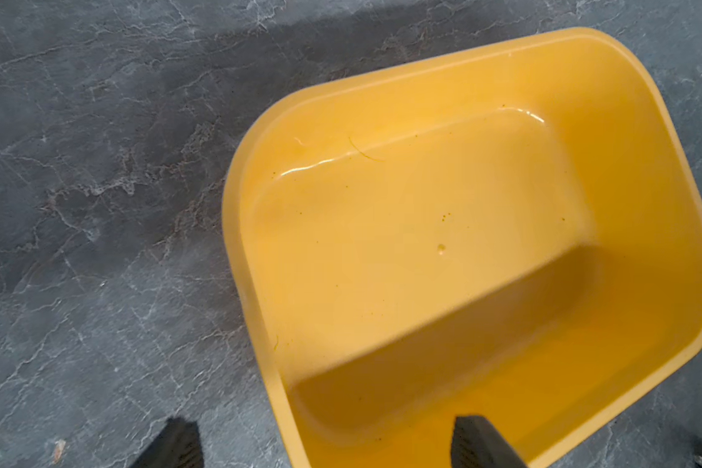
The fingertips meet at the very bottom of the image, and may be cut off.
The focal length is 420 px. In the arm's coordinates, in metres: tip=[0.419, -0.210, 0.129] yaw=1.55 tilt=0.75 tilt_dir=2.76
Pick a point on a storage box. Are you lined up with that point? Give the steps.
Storage box: pixel (636, 154)
Going straight down, the gripper lands at: (274, 401)
Gap right in the picture ≈ 0.217 m
Gap up in the picture ≈ 0.110 m
Picture right, in the arm's axes = (cos(yaw), sin(yaw)) = (cos(1.55), sin(1.55)) = (0.021, 1.000)
Picture up, in the arm's axes = (-sin(yaw), cos(yaw)) = (-1.000, 0.021)
Move = gap right × picture right + gap up × picture up = 0.217 × (0.021, 1.000) + 0.110 × (-1.000, 0.021) = (-0.105, 0.219) m
Target = tip + move = (0.419, -0.210) + (-0.105, 0.219) = (0.314, 0.009) m
Length of the move = √((-0.105)² + 0.219²) = 0.243 m
Lined up (within 0.02 m)? 0.243 ≥ 0.02, so no
